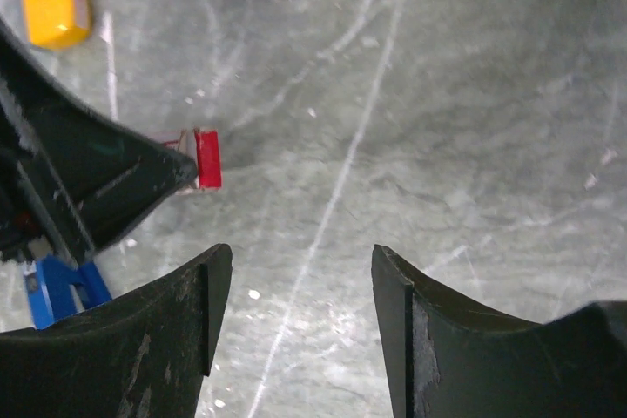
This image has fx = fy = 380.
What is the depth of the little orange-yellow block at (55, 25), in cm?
26.8
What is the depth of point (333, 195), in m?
0.243
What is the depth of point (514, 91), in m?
0.205
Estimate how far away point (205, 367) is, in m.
0.115
